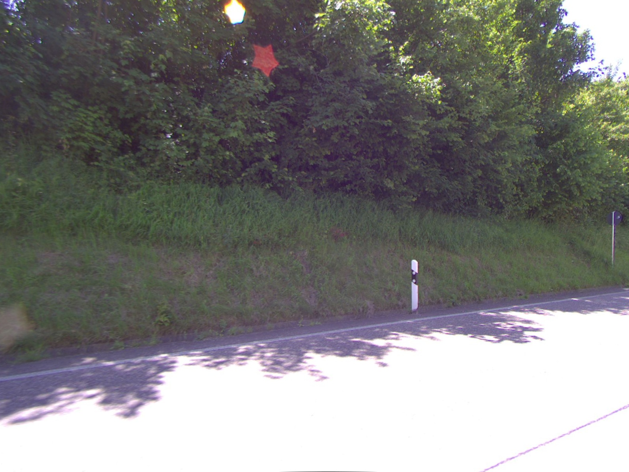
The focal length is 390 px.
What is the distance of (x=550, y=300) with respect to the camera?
374 inches

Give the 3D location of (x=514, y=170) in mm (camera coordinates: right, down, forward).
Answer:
(7734, -2429, 14705)

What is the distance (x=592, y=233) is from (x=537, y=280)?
8.66 m

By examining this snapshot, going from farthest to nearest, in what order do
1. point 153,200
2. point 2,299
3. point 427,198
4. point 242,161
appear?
1. point 427,198
2. point 242,161
3. point 153,200
4. point 2,299

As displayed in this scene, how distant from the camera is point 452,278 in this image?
406 inches

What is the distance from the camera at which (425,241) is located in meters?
11.4

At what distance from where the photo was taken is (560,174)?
51.5ft

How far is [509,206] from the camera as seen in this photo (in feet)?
49.0

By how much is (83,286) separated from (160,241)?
65.5 inches

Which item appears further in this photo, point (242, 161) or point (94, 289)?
point (242, 161)

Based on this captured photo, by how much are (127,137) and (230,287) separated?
4.33 m

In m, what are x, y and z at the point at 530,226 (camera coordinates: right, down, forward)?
(8.41, -0.36, 14.73)

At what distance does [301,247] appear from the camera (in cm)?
882

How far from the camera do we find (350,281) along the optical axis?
859cm

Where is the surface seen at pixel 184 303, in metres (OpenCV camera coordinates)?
(-2.13, 1.07, 6.45)

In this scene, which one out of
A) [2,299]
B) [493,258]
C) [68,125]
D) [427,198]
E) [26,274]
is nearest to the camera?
[2,299]

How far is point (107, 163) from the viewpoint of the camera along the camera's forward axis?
8589mm

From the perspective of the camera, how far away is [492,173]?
13607 millimetres

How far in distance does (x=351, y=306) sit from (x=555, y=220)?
47.5 feet

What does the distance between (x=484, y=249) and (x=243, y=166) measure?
830cm

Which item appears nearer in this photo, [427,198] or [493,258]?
[493,258]

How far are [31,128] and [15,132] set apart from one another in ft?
0.95

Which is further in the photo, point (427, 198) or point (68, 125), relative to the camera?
point (427, 198)
